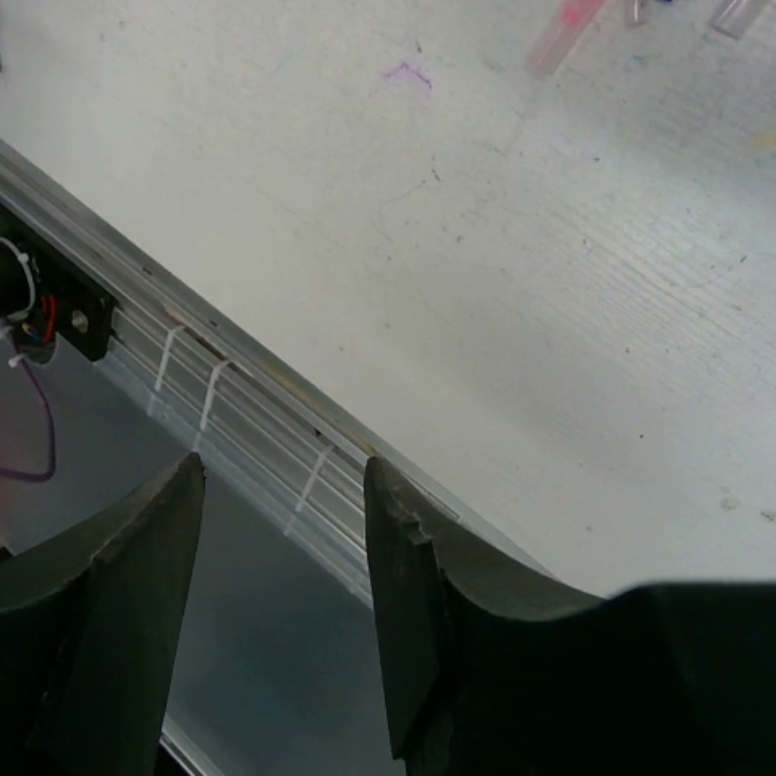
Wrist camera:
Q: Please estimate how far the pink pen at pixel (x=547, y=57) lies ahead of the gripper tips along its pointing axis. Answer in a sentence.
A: It's 0.197 metres.
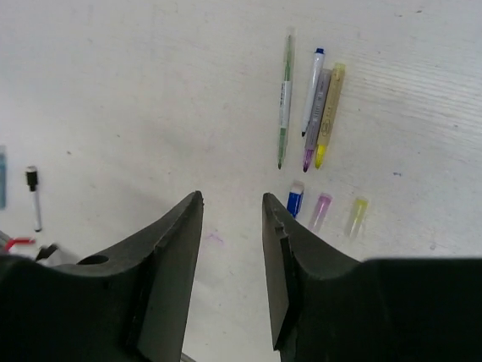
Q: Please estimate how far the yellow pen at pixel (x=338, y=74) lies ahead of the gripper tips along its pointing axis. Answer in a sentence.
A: It's 0.186 metres.
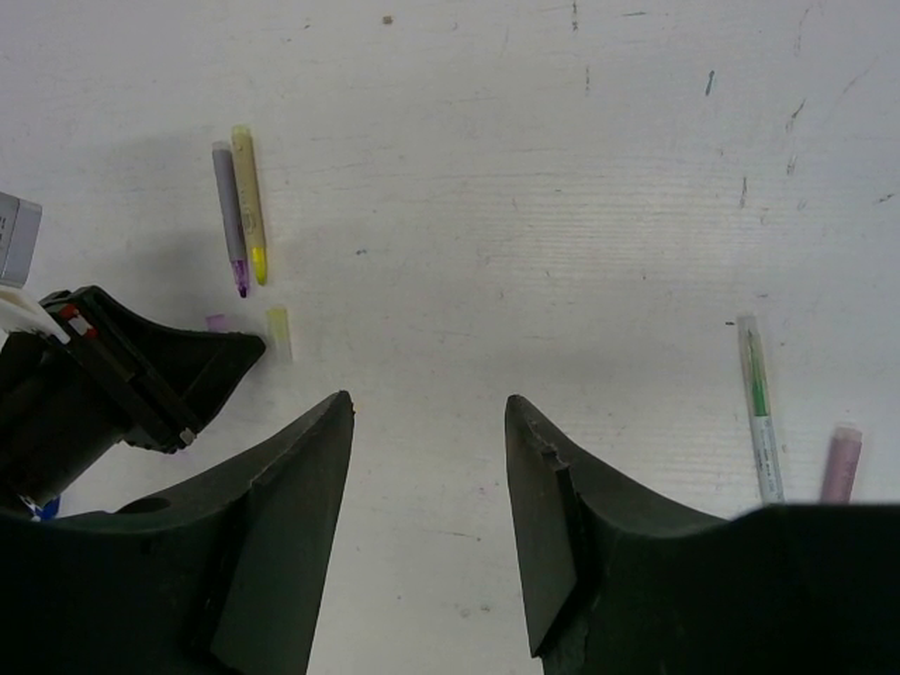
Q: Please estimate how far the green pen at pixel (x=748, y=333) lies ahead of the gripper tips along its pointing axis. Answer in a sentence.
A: It's 0.110 metres.
